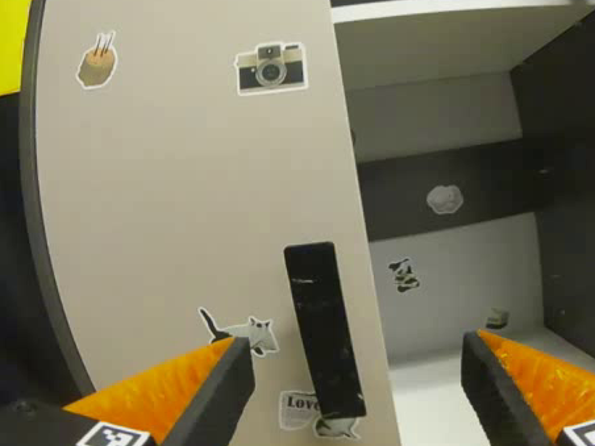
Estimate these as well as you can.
range to the spot at (44, 282):
29.6 centimetres
distance the spot at (102, 244) to the spot at (42, 254):
6.0 centimetres
the spot at (144, 228) depth from viewpoint:
28.4 centimetres
estimated depth of the spot at (42, 254):
29.2 centimetres
camera-to-spot at (82, 166) distance:
28.3 centimetres
viewer distance to the spot at (248, 265):
27.9 centimetres
